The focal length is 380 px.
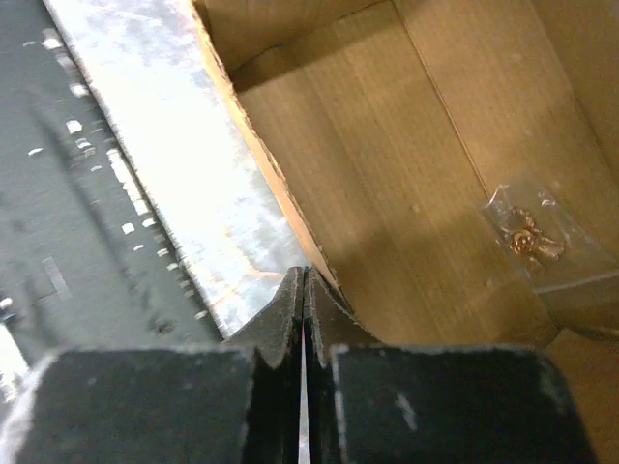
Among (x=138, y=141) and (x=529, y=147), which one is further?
(x=529, y=147)

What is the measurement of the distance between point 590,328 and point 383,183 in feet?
0.374

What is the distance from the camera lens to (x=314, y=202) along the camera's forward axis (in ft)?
0.502

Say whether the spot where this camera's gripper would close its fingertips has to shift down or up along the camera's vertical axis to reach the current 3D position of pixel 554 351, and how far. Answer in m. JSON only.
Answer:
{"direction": "down", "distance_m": 0.034}

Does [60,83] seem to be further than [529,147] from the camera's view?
No

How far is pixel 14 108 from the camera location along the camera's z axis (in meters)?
0.134

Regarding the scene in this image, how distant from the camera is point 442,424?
3.0 cm

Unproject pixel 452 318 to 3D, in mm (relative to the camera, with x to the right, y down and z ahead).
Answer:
(63, 37, 164)

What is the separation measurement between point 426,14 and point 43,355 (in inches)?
8.02

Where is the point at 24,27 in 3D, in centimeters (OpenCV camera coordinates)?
(-10.3, -7.5, 13.6)

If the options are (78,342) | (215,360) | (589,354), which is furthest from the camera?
(589,354)

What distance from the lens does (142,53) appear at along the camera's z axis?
0.475 ft

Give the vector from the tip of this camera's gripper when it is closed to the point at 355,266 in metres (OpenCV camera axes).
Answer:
(0.022, -0.004, 0.007)

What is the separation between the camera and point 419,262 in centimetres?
16.2

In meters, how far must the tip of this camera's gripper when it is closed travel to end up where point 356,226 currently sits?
0.031

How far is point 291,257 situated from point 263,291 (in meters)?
0.018

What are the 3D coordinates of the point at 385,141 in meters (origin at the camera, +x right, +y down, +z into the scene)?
(0.033, -0.039, 0.161)

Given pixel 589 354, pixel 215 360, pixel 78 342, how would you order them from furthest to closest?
1. pixel 589 354
2. pixel 78 342
3. pixel 215 360

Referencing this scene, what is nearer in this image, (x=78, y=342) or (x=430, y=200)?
(x=78, y=342)

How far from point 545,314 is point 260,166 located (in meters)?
0.146

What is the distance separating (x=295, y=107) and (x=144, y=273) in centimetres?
8.7

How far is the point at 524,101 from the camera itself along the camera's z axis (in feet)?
0.562

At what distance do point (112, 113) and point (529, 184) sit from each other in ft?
0.588

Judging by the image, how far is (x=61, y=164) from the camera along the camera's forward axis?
0.450 feet

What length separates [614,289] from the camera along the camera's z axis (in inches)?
6.61

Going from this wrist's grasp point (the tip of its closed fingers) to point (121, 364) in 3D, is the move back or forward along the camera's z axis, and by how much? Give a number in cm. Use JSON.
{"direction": "back", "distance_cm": 11.6}

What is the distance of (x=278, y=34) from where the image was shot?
0.480 feet
